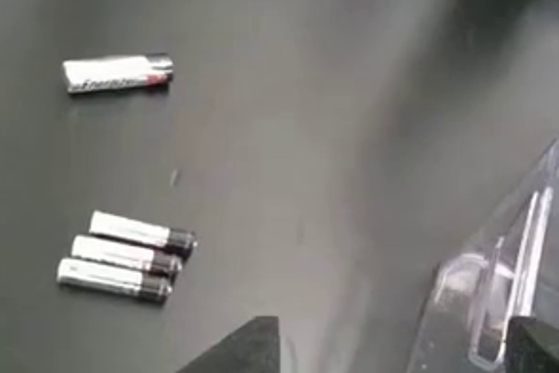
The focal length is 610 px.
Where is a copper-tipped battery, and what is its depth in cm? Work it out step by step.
Position in the image: (93, 248)
Endpoints: (72, 244), (181, 268)
Size in the image = sqrt((181 - 72)^2 + (268 - 244)^2) = 112 px
Real size ≈ 4.6 cm
Distance = focal length * real size / size in the image = 610 * 4.6 / 112 = 25.1 cm
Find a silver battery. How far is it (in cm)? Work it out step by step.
Position in the image: (103, 74)
Endpoints: (66, 78), (171, 68)
Size in the image = sqrt((171 - 66)^2 + (78 - 68)^2) = 105 px
Real size ≈ 5.1 cm
Distance = focal length * real size / size in the image = 610 * 5.1 / 105 = 29.6 cm
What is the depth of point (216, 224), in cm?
28.7
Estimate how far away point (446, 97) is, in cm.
38.1
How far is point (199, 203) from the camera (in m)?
0.29
